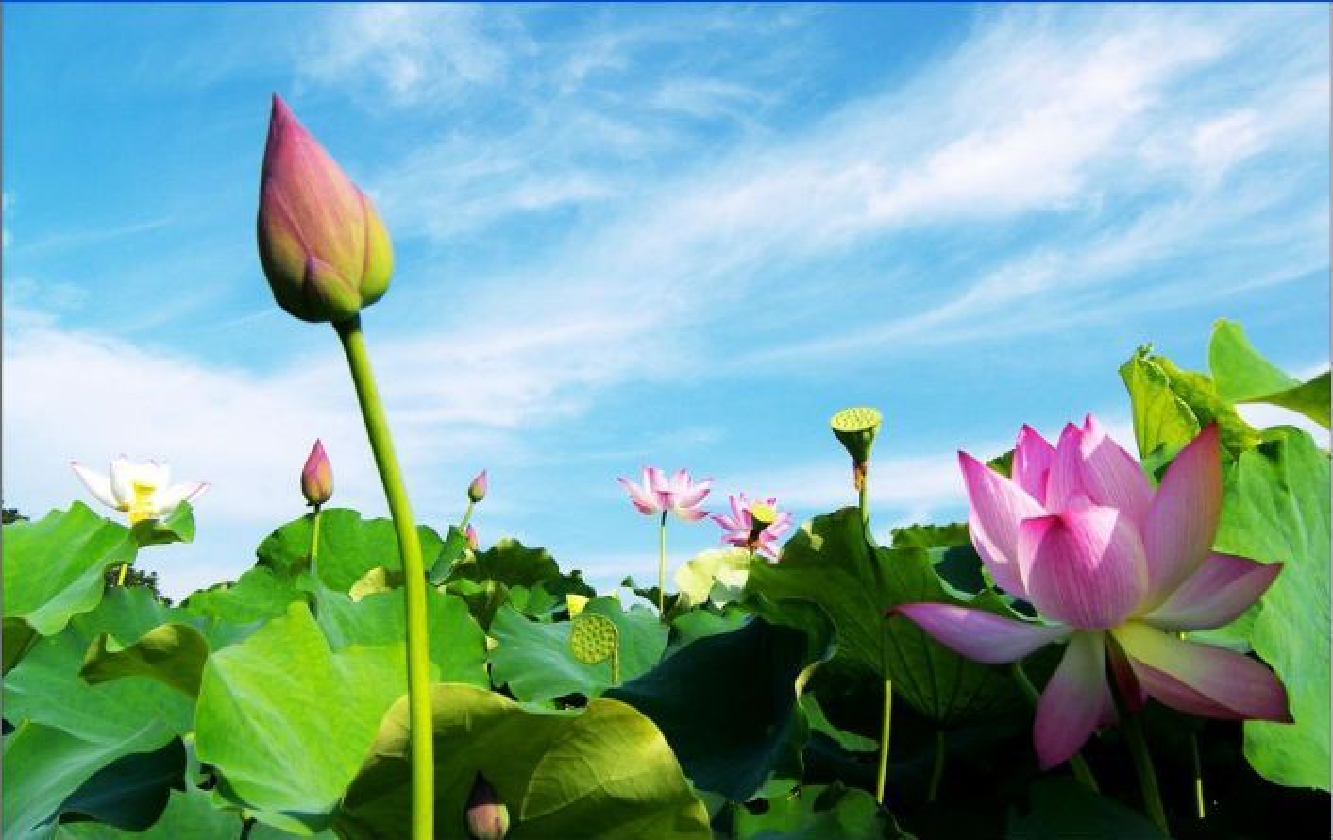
Operator: How far back from the lens is the pink petal located at [1184, 516]?
a. 9 inches
b. 39 inches
c. 18 inches
Robot: b.
Operator: How far back from the lens is the pink lotus flower located at [1109, 586]?
a. 22 inches
b. 38 inches
c. 119 inches
d. 68 inches
Robot: b.
Operator: How far back from the lens is the large lotus leaf located at [1292, 603]?
a. 118 inches
b. 42 inches
c. 71 inches
d. 25 inches
Robot: b.
Operator: How far back from the lens is pixel [338, 722]?
a. 44 inches
b. 9 inches
c. 20 inches
d. 95 inches
Robot: a.
Operator: How far back from the lens is pixel [1173, 601]?
a. 39 inches
b. 23 inches
Robot: a.
Operator: How far back from the lens is pixel [831, 703]?
a. 531 inches
b. 245 inches
c. 52 inches
d. 113 inches
Robot: c.
Operator: For this image, is pixel [795, 637] less than 100 inches away from the camera?
a. Yes
b. No
Robot: a.
